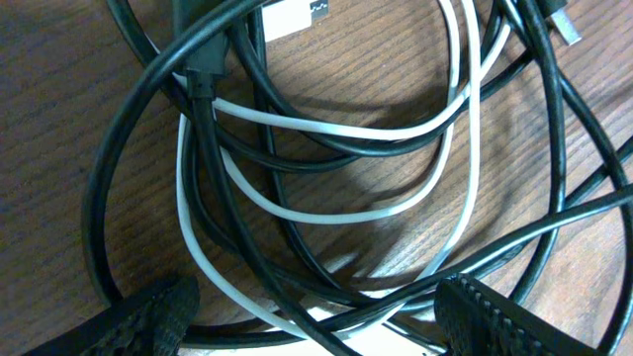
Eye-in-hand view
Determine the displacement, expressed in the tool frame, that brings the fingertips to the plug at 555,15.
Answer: right 3.6 inches / up 2.9 inches / forward 2.6 inches
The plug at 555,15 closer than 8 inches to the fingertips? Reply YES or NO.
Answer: YES
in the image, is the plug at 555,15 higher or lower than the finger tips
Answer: higher
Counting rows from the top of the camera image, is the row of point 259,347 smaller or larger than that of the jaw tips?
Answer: larger
